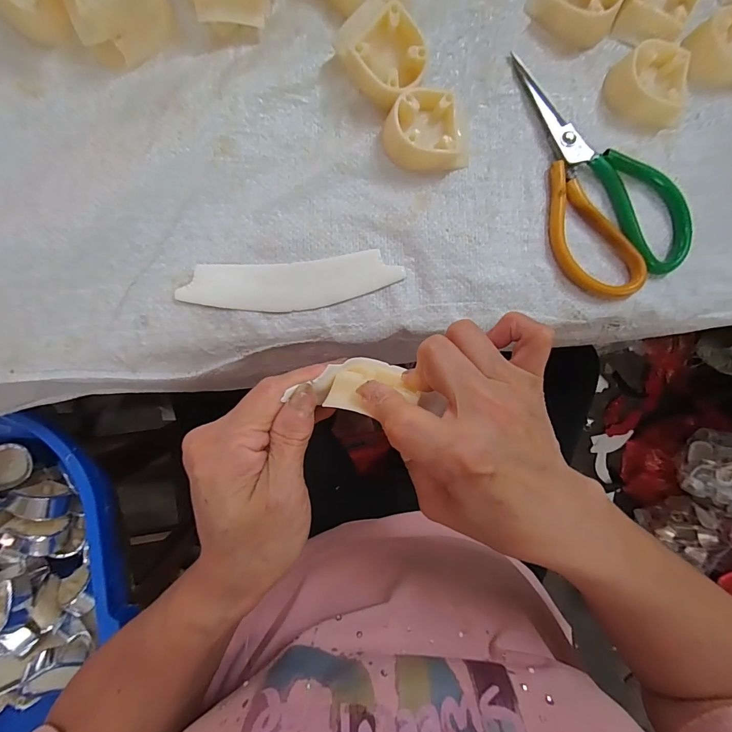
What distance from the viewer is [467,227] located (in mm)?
272

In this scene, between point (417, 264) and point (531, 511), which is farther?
point (417, 264)

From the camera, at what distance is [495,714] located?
172 millimetres

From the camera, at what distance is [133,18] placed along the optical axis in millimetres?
244

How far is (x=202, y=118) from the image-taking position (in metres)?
0.252

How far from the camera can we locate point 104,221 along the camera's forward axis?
245mm

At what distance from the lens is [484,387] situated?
0.170 metres

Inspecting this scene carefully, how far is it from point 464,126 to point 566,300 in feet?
0.494

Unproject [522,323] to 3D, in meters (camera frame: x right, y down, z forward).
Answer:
(0.078, -0.021, 0.185)

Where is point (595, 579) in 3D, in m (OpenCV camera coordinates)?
(0.110, 0.102, 0.177)

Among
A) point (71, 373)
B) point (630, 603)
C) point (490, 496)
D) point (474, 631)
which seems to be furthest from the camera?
point (71, 373)

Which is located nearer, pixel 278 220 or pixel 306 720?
pixel 306 720

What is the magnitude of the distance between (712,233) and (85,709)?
0.503 metres

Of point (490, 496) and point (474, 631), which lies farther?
point (474, 631)

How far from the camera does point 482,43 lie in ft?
0.913

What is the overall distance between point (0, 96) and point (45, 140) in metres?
0.050

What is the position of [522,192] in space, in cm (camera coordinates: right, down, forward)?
(11.7, -13.1, 27.7)

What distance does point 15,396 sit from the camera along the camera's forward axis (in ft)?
0.946

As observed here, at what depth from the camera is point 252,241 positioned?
0.264 metres

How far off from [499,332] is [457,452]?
7.3 centimetres

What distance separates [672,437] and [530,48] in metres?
1.041

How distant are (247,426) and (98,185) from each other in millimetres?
210

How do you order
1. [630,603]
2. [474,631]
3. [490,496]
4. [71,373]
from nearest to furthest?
1. [490,496]
2. [630,603]
3. [474,631]
4. [71,373]
